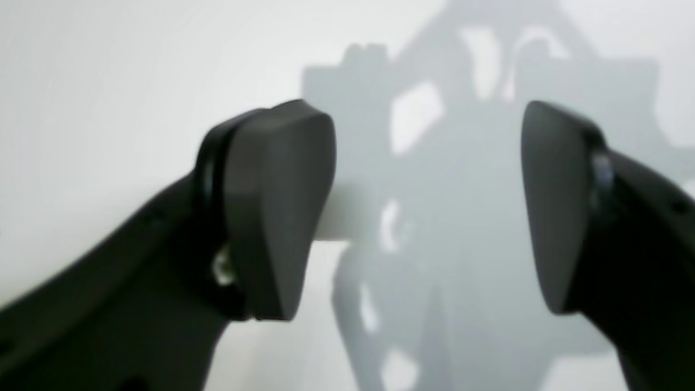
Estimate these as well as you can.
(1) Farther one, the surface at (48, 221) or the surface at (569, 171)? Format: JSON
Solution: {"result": "surface at (48, 221)"}
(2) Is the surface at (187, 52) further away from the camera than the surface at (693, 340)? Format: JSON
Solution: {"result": true}
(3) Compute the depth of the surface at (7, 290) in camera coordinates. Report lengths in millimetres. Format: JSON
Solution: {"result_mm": 222}
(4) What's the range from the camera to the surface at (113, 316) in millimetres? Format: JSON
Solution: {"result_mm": 68}
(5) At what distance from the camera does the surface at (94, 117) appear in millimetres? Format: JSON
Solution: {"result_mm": 202}
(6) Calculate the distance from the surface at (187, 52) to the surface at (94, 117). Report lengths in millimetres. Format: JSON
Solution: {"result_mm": 45}
